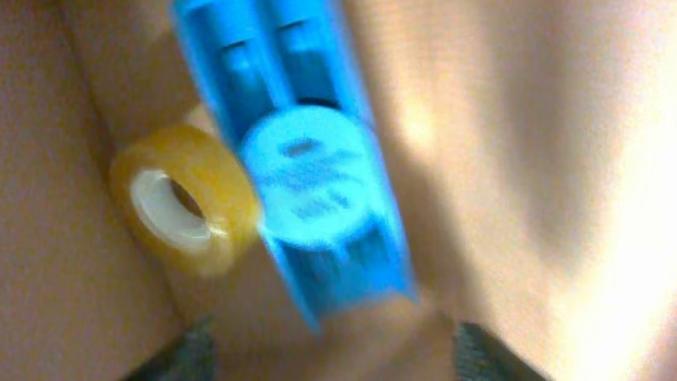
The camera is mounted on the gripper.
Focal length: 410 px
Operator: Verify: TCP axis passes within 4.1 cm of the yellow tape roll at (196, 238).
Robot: No
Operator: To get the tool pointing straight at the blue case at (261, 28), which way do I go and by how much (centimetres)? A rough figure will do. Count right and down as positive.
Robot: [-3, -6]
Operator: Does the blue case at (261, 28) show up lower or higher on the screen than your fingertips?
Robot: Higher
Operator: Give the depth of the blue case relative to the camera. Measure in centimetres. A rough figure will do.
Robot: 15
